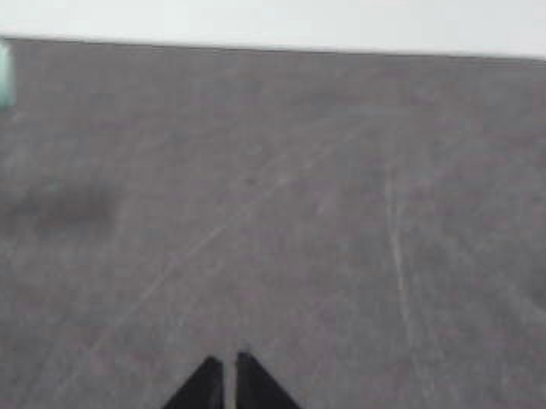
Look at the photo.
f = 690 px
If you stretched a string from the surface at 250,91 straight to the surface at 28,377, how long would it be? 37.4 centimeters
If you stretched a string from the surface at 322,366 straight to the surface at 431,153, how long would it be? 25.9 centimeters
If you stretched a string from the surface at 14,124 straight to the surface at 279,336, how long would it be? 28.6 centimeters
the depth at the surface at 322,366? 31.7 centimeters
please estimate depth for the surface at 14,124 50.2 centimeters
